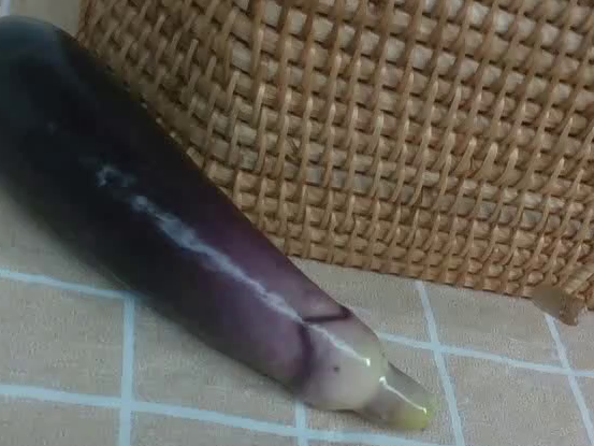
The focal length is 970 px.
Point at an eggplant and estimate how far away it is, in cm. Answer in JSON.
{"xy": [159, 219], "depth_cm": 25.5}
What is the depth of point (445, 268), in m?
0.311
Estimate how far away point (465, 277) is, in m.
0.316
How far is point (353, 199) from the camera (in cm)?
28.6
